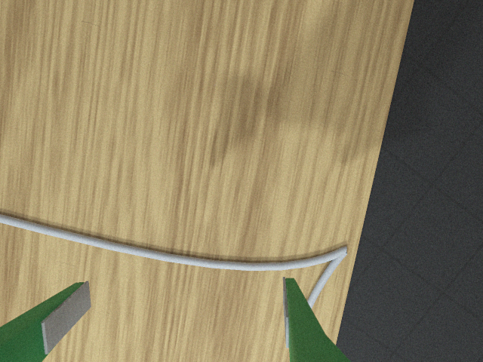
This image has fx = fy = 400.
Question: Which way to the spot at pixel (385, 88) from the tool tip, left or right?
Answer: Right.

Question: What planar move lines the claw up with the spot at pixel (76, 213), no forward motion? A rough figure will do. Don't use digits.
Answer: Left by one hundred one millimetres, up by two millimetres.

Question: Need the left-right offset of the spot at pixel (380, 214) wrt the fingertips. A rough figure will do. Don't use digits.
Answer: Right by one hundred twelve millimetres.

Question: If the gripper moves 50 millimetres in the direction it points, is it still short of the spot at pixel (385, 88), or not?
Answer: Yes.

